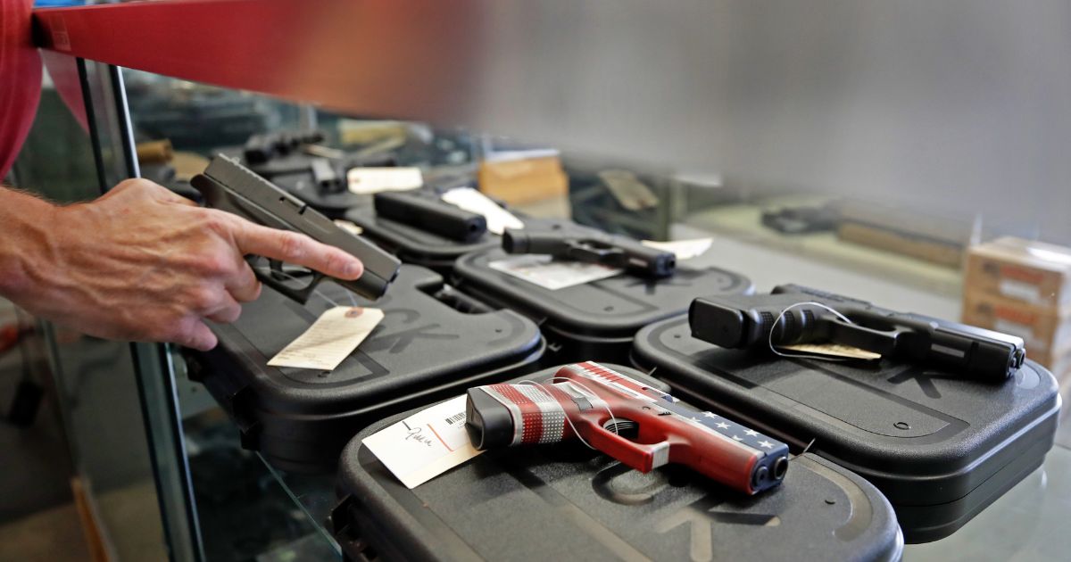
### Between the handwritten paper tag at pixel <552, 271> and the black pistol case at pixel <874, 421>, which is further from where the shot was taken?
the handwritten paper tag

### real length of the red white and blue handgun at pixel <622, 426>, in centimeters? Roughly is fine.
about 16cm

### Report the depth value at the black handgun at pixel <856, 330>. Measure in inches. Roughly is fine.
about 22in

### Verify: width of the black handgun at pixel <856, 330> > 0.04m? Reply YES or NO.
NO

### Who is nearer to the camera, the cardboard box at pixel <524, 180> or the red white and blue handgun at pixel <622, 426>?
the red white and blue handgun

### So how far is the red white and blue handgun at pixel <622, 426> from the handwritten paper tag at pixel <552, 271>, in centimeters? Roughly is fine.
about 30cm

